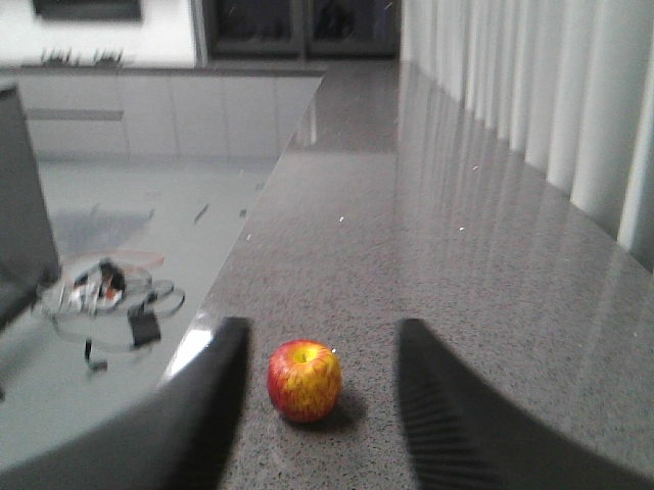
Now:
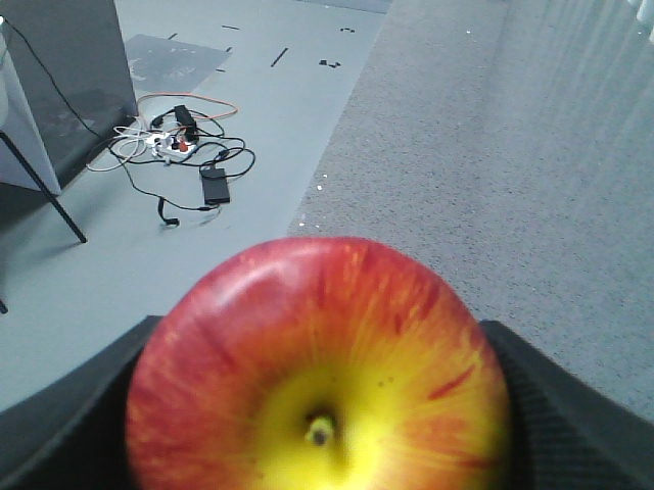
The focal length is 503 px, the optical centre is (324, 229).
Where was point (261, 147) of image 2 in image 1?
[190, 285]
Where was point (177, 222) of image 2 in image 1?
[105, 365]
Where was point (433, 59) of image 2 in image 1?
[332, 160]
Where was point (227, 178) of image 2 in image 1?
[157, 318]
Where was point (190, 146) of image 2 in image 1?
[117, 293]
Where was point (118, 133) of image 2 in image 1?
[40, 292]
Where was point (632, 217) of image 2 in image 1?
[504, 234]
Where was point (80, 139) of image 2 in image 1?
[1, 302]
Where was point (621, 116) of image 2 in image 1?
[485, 179]
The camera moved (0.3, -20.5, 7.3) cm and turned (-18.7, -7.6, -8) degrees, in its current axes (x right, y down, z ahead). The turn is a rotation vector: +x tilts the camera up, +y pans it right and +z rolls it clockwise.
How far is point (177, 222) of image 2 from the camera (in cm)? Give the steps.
Same point in image 1: (105, 365)
Lens distortion: small
With the camera's turn undone = (105, 365) rotated by (18.7, 7.6, 8) degrees = (180, 171)
Disparity in y = 171 - 222 = -51 px
Pixels from centre = 171 - 229 = -58 px
Depth = (focal length * move down - pixels from centre * move ahead) / disparity = (503 * (-20.5) - (-58) * 7.3) / (-51) = (-10311.5 - (-423.4)) / (-51) = -9888.1 / (-51) = 193.9 cm
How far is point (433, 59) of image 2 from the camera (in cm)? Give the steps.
Same point in image 1: (332, 160)
Lens distortion: small
With the camera's turn undone = (332, 160) rotated by (18.7, 7.6, 8) degrees = (427, -17)
Disparity in y = -17 - 59 = -76 px
Pixels from centre = -17 - 229 = -246 px
Depth = (focal length * move down - pixels from centre * move ahead) / disparity = (503 * (-20.5) - (-246) * 7.3) / (-76) = (-10311.5 - (-1795.8)) / (-76) = -8515.7 / (-76) = 112.0 cm
